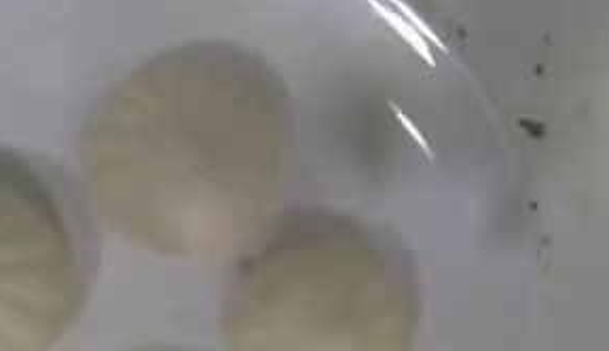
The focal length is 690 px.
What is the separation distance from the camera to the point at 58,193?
0.291m

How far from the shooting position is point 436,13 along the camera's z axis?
0.342 meters

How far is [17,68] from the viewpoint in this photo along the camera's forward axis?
0.289 m

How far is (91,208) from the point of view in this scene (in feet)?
0.962

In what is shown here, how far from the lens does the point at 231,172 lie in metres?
0.307

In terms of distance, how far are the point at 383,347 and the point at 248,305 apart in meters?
0.065

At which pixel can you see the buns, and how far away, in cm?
[182, 144], 30.4 cm

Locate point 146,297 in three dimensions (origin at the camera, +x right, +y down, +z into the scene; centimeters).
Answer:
(-6.8, 5.2, 29.4)

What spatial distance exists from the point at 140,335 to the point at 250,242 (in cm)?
6.2

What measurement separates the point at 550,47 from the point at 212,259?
19.9 centimetres

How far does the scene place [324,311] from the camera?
0.308 metres

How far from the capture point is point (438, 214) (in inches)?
12.57

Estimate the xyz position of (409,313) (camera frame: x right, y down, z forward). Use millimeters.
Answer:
(48, 64, 314)

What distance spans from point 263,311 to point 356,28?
0.436 feet

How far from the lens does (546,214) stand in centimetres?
34.1
